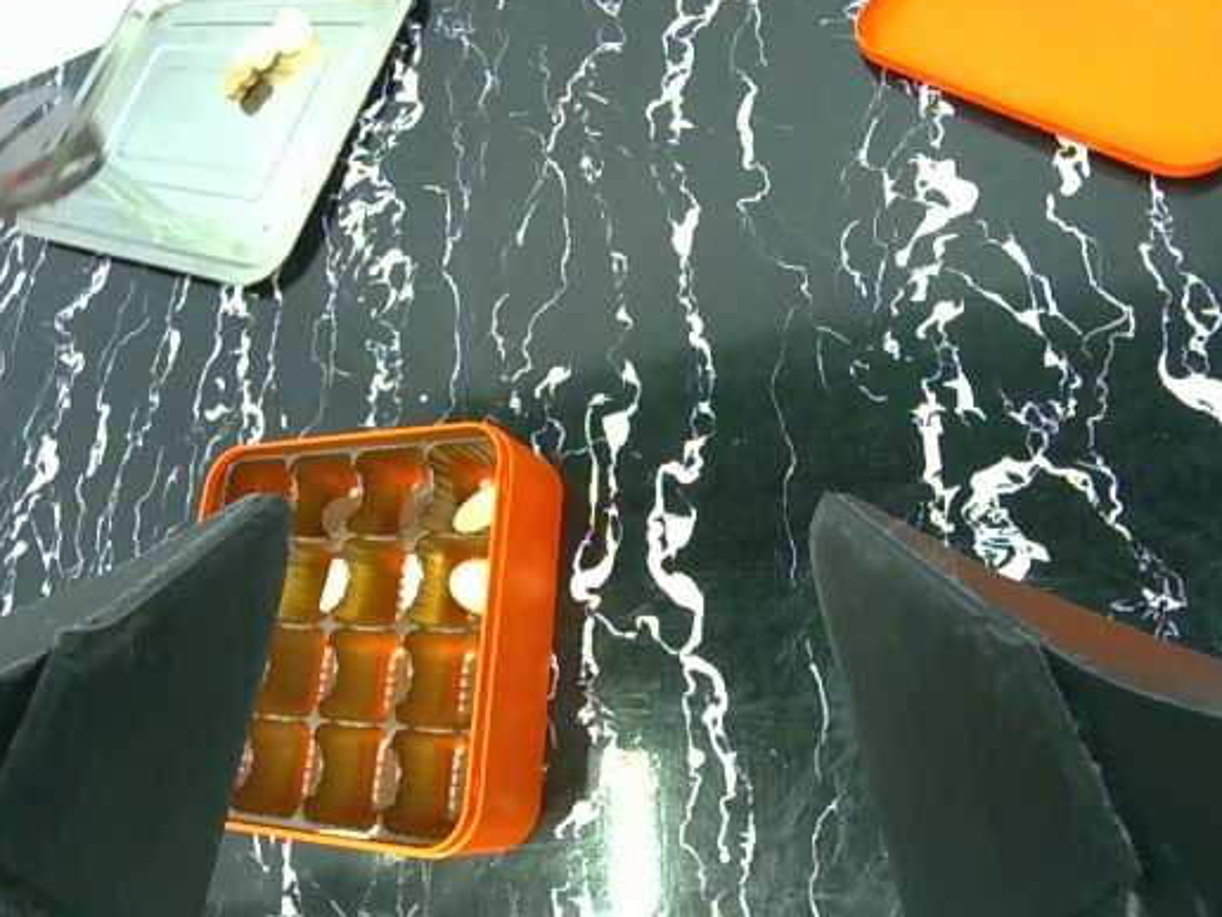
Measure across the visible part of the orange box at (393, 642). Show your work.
Real size ≈ 19.0 cm
Endpoints: (374, 431), (413, 853)
Apparent size = sqrt((413 - 374)^2 + (853 - 431)^2) = 424 px
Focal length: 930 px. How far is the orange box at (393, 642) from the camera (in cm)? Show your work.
Depth = focal length * real size / apparent size = 930 * 19.0 / 424 = 41.7 cm
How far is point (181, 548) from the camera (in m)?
0.117
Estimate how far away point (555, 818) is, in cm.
40.4
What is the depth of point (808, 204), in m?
0.456
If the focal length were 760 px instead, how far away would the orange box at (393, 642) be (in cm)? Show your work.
Depth = focal length * real size / apparent size = 760 * 19.0 / 424 = 34.1 cm
